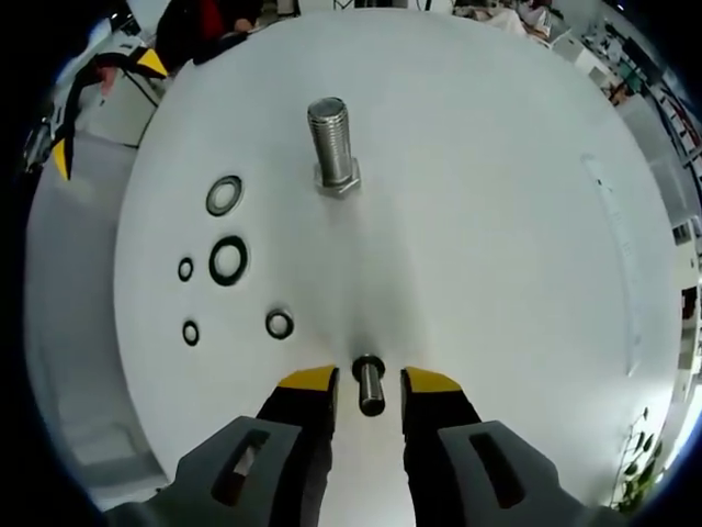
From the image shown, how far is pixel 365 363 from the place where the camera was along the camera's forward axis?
128mm

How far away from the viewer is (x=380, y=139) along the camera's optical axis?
15.8cm

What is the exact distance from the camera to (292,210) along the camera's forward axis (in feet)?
0.487

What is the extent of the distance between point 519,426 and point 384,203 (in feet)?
0.652

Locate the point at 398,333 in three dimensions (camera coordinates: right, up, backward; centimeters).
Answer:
(2.3, -3.8, -13.3)

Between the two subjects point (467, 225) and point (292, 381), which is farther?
point (467, 225)

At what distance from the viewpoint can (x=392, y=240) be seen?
0.143 metres

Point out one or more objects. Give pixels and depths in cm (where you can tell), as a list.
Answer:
- large bolt (331,149): 10.9 cm
- small bolt (370,384)

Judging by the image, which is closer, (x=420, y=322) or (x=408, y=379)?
(x=408, y=379)

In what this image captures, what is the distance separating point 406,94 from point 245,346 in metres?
0.245

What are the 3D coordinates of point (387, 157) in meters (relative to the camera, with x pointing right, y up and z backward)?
(0.020, 0.081, -0.155)

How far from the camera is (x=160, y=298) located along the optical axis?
0.139m

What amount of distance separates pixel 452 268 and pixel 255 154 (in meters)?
0.172

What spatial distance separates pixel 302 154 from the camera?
157mm

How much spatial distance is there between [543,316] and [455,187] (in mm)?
118

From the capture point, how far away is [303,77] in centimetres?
17.9

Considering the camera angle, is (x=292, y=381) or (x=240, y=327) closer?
(x=292, y=381)

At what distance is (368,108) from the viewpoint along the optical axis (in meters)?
0.166
